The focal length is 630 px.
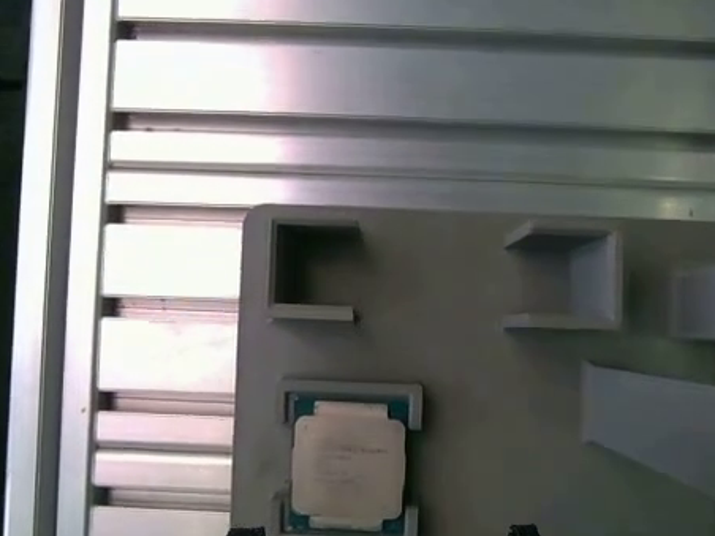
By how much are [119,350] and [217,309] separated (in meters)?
0.045

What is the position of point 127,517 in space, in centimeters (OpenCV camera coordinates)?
(-9.7, 10.5, 25.6)

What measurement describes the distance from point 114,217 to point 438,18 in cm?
16.4

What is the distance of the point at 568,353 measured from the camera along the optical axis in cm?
25.6

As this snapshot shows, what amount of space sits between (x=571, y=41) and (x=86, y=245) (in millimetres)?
227

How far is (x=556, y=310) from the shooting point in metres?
0.258

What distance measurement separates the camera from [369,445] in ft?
0.779

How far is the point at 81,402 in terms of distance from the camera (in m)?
0.260

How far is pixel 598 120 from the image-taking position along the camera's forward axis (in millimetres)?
272

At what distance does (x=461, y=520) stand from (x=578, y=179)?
0.495ft

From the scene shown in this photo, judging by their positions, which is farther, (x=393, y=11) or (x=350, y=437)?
(x=393, y=11)

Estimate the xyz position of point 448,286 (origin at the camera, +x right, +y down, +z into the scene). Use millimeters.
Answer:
(37, 8, 258)

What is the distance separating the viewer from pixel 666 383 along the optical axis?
7.54 inches

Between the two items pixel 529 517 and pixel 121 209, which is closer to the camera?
pixel 529 517

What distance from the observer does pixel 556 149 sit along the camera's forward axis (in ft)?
0.891

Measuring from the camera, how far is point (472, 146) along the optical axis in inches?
10.70

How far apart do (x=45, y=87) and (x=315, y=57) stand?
11.7 cm

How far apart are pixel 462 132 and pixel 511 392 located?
112mm

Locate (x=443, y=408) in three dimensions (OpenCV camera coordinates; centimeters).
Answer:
(3.5, 5.7, 25.4)

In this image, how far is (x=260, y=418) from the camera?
0.829ft
